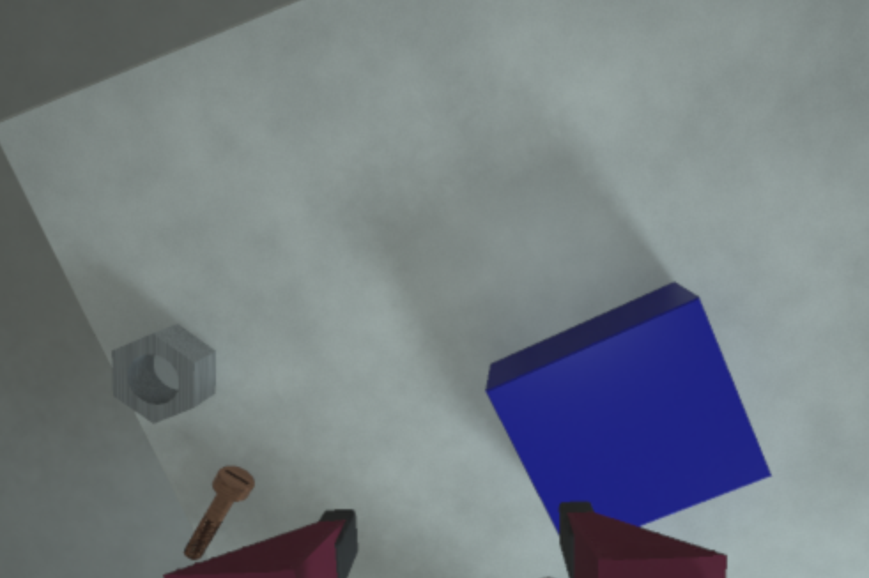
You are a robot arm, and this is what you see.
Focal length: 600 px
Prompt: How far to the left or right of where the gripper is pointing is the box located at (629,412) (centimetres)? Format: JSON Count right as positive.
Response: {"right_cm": 6.7}

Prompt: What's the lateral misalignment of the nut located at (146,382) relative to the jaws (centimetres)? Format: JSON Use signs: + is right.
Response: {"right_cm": -15.5}

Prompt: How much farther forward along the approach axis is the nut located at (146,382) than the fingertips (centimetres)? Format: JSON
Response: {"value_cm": 14.2}

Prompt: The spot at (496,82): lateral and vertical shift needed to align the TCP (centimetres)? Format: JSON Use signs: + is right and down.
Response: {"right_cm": 1.3, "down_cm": -14.1}

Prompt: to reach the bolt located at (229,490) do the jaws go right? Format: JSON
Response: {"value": false}

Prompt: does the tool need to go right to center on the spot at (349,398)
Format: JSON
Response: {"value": false}

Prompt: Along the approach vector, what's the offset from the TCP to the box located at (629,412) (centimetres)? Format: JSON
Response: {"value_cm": 9.5}

